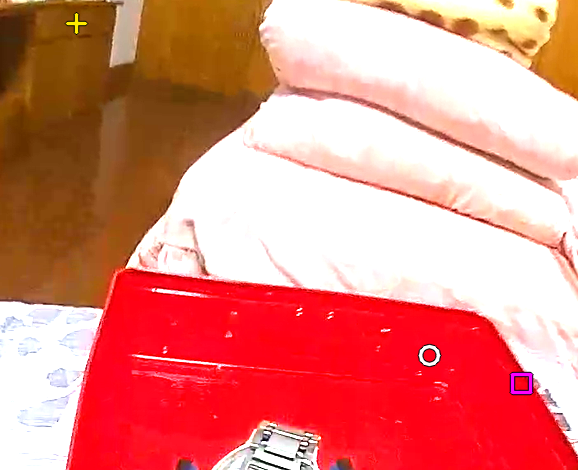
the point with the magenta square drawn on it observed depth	28 cm
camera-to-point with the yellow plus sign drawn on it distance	210 cm
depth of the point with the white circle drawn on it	34 cm
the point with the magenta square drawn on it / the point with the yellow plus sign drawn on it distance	242 cm
